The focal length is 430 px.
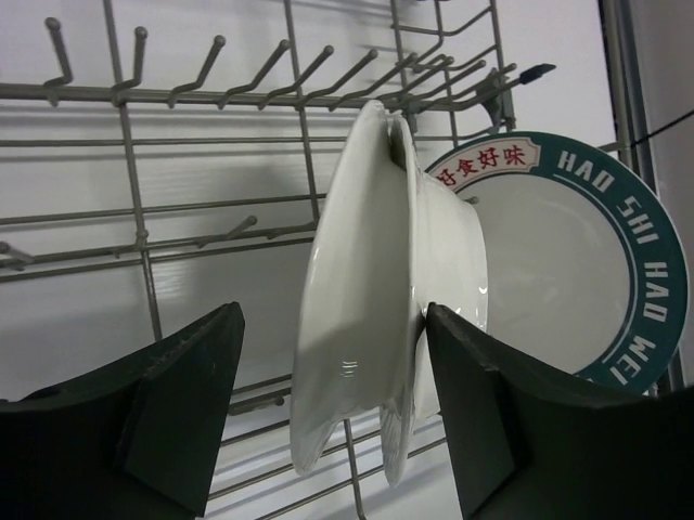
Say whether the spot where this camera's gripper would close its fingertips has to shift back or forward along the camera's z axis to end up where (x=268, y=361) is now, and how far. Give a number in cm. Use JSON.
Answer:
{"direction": "forward", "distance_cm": 14.0}

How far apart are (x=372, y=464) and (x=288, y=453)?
74 millimetres

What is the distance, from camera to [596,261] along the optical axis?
9.38 inches

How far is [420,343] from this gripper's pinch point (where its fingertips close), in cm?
3.3

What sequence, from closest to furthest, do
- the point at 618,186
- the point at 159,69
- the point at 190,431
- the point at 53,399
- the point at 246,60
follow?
the point at 53,399, the point at 190,431, the point at 618,186, the point at 159,69, the point at 246,60

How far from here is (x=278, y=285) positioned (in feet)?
0.975

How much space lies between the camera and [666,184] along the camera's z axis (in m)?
0.663

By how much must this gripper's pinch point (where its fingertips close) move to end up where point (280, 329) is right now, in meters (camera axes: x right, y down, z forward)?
(-0.042, 0.030, 0.146)

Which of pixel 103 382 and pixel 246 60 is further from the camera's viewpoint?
pixel 246 60

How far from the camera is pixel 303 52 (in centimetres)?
31.5

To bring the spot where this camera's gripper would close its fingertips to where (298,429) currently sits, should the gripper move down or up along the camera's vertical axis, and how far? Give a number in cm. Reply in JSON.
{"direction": "down", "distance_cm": 4.0}

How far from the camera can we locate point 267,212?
29.6 centimetres

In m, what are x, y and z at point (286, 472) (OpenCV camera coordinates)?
(-0.045, 0.148, 0.294)

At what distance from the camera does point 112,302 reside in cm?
24.7

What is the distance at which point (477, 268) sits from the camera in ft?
0.598

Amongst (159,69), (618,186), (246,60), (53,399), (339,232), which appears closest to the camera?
(53,399)

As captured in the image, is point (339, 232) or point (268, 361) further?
point (268, 361)

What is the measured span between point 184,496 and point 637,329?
23.3cm

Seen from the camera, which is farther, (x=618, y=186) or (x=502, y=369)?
(x=618, y=186)

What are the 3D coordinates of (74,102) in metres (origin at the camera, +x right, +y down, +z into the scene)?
(-0.159, -0.090, 0.241)

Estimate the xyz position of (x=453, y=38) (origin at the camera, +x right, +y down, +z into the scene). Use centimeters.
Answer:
(9.7, -21.1, 40.0)

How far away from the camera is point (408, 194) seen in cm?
15.2

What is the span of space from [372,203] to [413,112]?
203 mm

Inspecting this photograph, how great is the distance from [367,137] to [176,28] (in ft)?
0.637

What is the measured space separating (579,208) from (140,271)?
261 mm

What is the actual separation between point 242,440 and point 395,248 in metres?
0.196

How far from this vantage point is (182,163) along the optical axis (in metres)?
0.269
